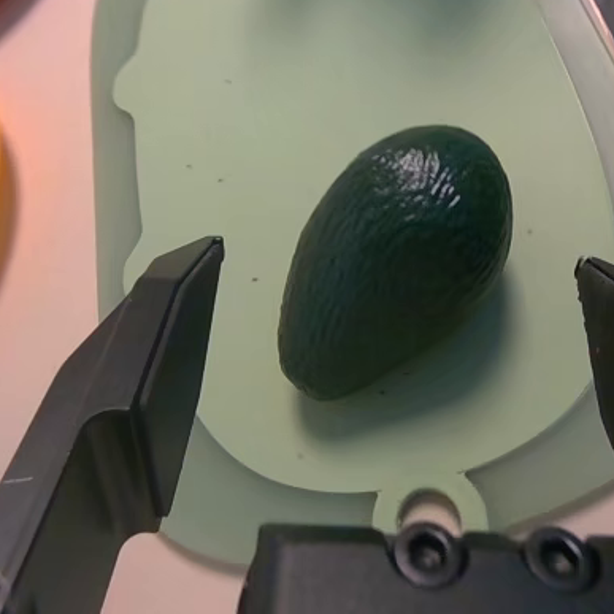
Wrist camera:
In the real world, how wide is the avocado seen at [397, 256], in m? Measured across, the avocado seen at [397, 256] comes to 0.052 m.
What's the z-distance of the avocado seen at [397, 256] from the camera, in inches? The distance between the lens and the avocado seen at [397, 256] is 6.5 in.
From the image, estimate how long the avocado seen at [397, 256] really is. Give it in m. The span of the avocado seen at [397, 256] along its longest direction is 0.090 m.
